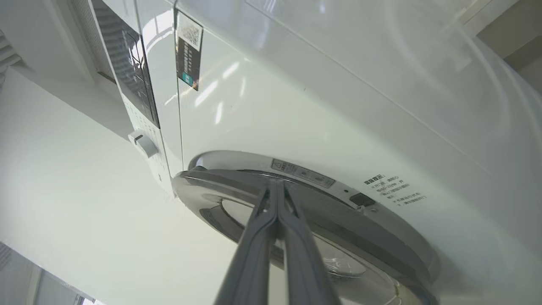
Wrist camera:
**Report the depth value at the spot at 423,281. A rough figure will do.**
17 cm

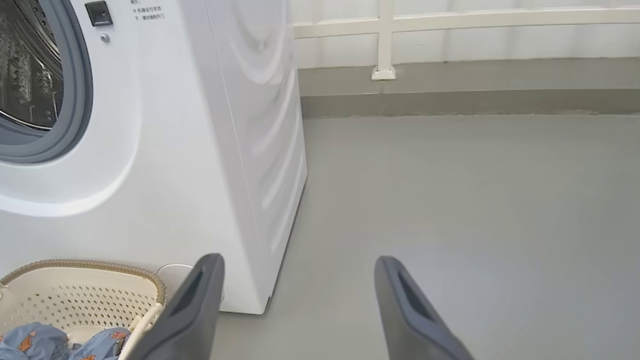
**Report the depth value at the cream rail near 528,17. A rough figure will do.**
107 cm

